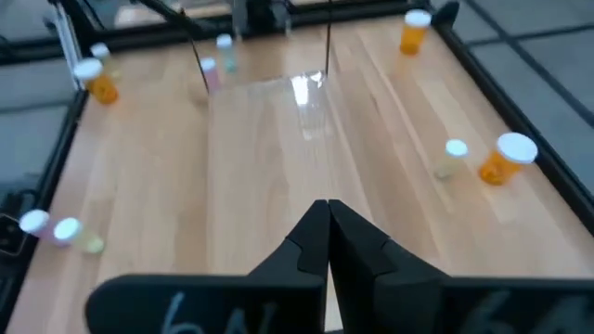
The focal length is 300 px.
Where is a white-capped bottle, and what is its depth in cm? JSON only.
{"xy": [450, 162], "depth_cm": 40.3}
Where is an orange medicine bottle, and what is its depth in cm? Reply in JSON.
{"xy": [87, 70], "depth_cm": 52.0}
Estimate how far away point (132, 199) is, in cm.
43.7
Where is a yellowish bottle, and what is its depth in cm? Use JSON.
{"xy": [71, 233], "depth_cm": 34.5}
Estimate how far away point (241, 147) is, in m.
0.426
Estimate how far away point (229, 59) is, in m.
0.612
